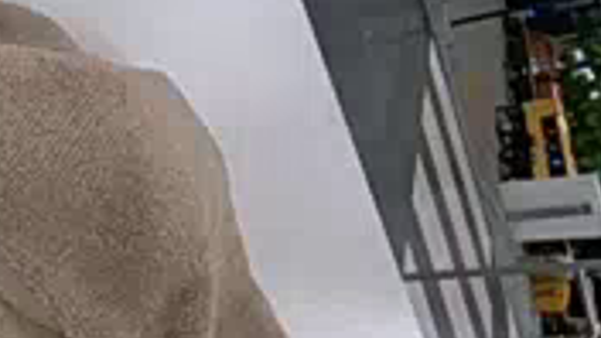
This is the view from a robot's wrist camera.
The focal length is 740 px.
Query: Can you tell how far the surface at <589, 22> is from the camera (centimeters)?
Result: Estimated at 1101.8 centimeters.
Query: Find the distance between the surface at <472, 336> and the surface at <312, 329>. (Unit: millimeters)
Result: Straight line: 5600 millimeters.
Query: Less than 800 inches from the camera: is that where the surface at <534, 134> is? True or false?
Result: True.
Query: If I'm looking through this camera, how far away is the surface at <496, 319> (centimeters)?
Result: 702.5 centimeters from the camera.
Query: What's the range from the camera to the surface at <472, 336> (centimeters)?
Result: That's 586.4 centimeters.
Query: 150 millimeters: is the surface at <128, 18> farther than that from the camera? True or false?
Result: True.
